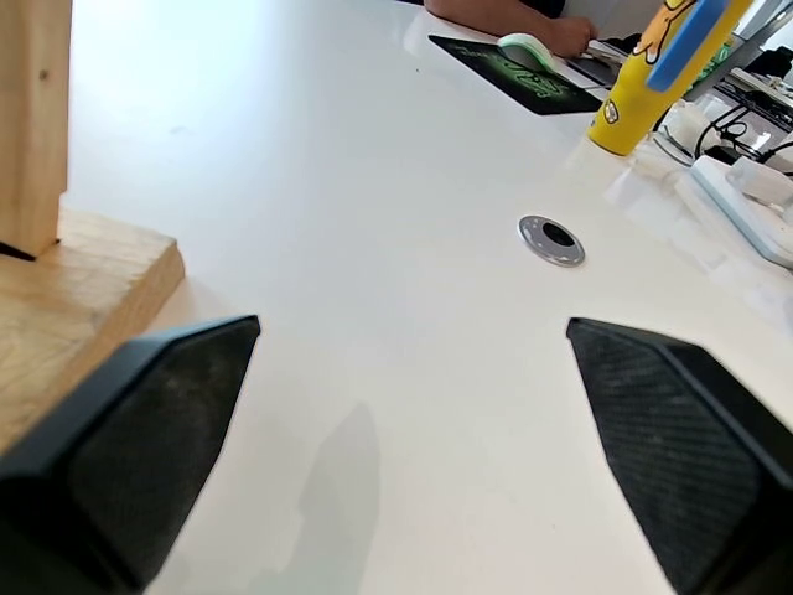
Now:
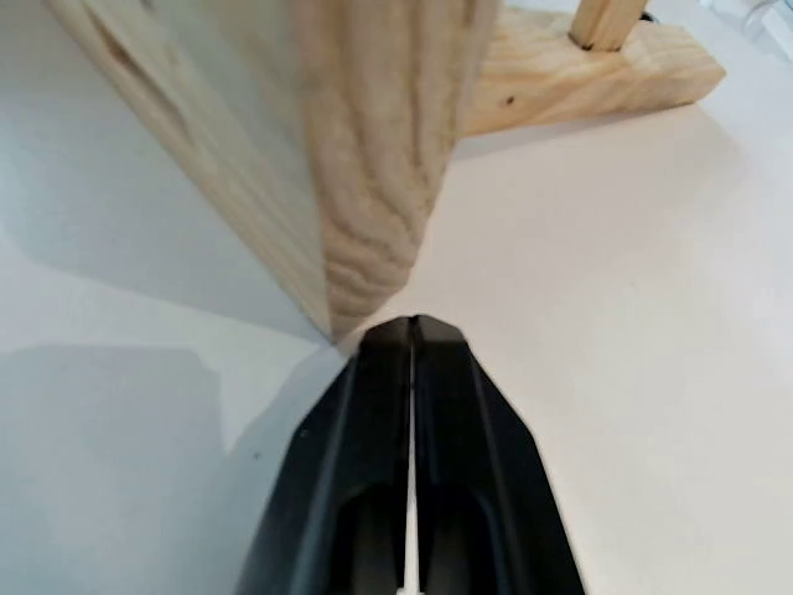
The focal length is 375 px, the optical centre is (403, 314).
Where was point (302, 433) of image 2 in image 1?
on the gripper
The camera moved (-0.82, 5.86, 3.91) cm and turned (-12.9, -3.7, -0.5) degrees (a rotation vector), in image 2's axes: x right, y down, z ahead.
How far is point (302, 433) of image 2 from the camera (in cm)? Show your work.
Same point in image 1: it moves with the camera, so can't triangulate
Estimated depth ~ 6.3 cm
